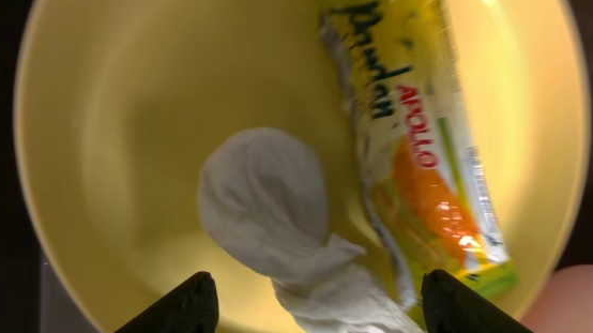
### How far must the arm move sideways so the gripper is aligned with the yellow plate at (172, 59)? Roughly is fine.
46 mm to the left

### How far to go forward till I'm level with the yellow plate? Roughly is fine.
44 mm

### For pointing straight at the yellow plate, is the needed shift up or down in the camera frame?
Up

